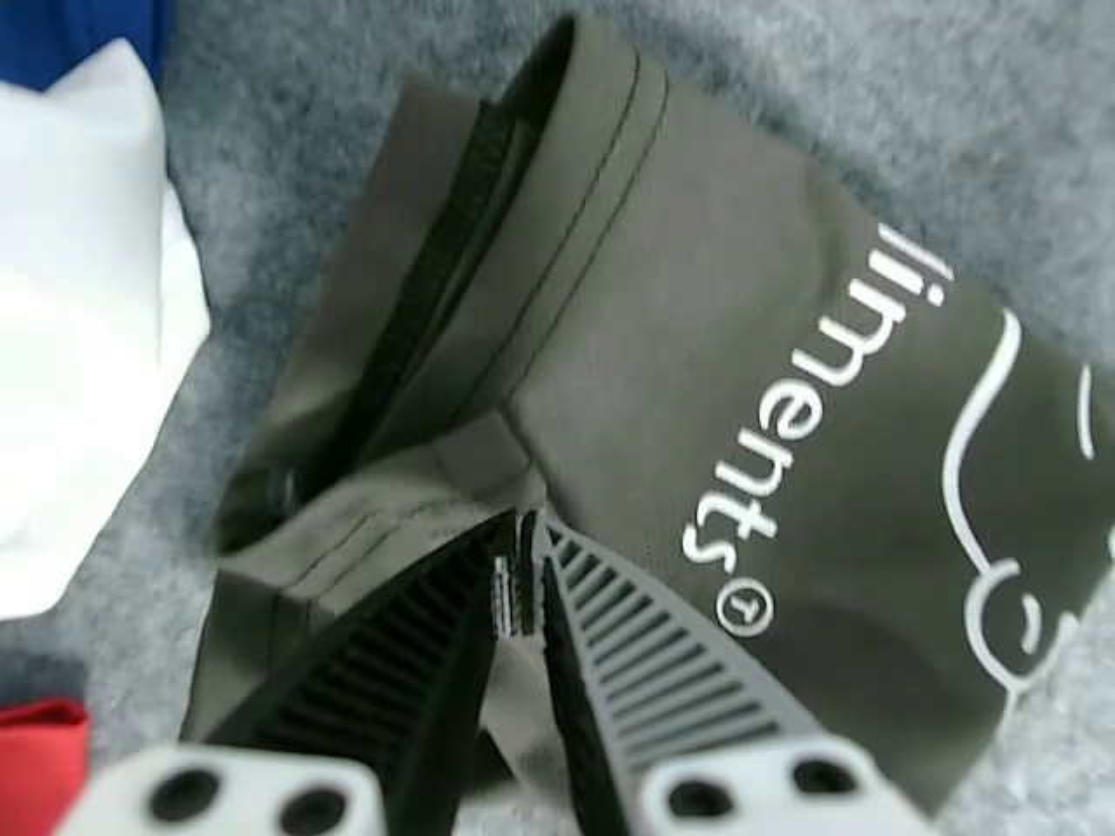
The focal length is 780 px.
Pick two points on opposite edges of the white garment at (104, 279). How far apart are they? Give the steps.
Actual span ≈ 9.6 cm
Edge pixels: (104, 49), (104, 525)
Apparent span = 525 − 49 = 476 px
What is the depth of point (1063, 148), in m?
0.170
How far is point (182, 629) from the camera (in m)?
0.186
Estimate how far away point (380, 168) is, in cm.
15.6
